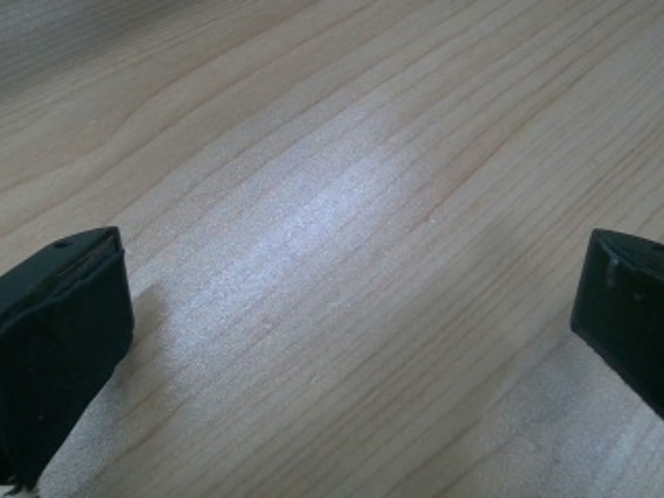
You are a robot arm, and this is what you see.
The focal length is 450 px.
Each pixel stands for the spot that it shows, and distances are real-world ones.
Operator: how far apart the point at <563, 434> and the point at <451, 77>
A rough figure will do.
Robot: 0.11 m
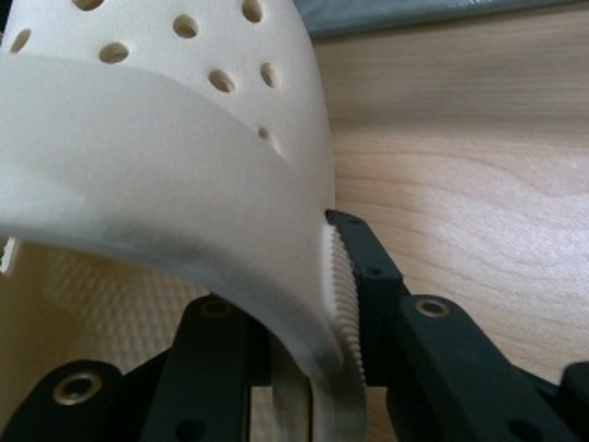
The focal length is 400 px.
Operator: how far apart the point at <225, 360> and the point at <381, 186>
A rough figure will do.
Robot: 0.13 m
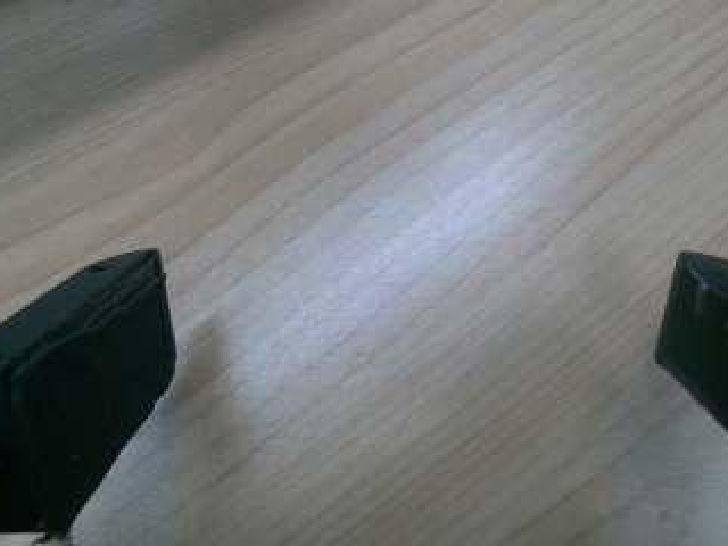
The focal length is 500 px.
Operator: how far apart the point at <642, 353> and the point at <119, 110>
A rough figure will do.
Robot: 0.14 m
